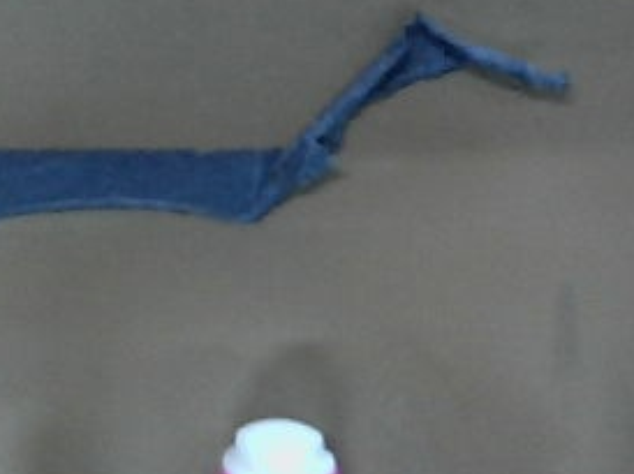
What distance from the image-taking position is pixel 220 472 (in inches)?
5.79

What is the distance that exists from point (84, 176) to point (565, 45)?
6.7 cm

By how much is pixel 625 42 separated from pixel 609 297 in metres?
0.035

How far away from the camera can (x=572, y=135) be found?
5.79 inches

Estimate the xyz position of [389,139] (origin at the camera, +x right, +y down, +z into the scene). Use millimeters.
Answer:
(10, -13, 145)

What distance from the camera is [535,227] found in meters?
0.149

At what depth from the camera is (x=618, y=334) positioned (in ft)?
0.504

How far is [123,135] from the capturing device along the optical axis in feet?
0.464

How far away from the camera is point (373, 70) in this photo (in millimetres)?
141

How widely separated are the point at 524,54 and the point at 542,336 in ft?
0.129

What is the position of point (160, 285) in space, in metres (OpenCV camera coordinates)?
(-0.021, 0.007, 0.146)

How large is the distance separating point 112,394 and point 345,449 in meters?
0.034

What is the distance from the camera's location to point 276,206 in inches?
5.73

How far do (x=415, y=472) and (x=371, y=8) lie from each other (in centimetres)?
6.6

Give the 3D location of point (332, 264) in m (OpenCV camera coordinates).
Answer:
(0.002, 0.004, 0.148)

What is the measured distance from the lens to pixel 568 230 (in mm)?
150

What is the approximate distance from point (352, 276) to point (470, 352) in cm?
2.0

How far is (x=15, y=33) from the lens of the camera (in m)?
0.137
